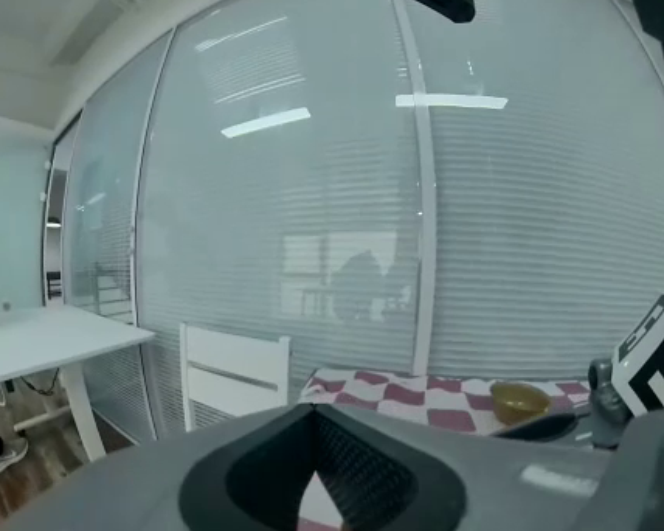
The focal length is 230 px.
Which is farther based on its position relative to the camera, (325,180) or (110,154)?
(110,154)

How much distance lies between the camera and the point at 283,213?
0.594 meters

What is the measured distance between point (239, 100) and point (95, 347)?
89.9cm

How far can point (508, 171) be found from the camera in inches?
18.81

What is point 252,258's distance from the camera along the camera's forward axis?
61.3 centimetres

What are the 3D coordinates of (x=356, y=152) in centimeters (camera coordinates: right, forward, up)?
(6.2, 55.4, 27.7)

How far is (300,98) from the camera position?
0.589 meters

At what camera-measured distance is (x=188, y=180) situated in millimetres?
672

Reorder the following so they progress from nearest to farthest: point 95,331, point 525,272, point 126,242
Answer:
point 525,272 < point 95,331 < point 126,242

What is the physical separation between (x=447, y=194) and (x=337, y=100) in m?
0.374

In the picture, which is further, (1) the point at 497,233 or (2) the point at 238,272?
(2) the point at 238,272

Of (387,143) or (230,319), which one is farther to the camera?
(230,319)

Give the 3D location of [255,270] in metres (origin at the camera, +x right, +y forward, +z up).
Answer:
(-0.207, 0.610, -0.013)

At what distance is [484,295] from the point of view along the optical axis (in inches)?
19.24

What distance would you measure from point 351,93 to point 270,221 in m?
0.405

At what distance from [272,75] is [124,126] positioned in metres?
0.811

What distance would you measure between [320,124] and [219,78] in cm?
46.8

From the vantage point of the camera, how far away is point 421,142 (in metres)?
0.516

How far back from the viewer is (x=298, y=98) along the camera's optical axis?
1.935 feet

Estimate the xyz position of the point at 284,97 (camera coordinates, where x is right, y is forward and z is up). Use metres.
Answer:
(-0.126, 0.599, 0.492)

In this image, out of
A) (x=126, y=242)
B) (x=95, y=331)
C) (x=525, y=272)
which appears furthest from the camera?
(x=126, y=242)

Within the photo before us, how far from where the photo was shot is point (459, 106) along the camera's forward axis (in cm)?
50.1

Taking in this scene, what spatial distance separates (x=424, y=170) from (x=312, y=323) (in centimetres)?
45.5
